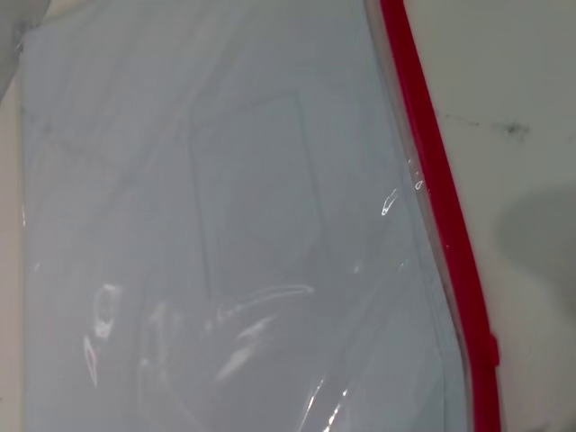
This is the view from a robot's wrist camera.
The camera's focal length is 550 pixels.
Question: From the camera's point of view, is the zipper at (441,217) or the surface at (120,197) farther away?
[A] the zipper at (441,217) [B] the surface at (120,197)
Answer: B

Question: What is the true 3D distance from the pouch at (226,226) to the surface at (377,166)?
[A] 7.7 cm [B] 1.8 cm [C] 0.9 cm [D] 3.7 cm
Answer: A

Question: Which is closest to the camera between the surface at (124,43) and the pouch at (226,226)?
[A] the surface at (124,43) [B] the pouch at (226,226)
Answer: B

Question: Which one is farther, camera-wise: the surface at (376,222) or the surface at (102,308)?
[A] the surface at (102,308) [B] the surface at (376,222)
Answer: A

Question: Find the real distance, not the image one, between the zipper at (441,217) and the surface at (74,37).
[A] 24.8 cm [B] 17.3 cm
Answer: A

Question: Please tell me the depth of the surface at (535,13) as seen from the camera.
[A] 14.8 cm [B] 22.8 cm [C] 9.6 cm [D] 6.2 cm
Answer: B

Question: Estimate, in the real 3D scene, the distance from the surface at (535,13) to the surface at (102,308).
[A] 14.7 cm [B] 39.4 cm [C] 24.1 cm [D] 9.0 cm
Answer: C

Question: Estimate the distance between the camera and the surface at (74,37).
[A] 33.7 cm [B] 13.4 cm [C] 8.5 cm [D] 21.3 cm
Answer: A

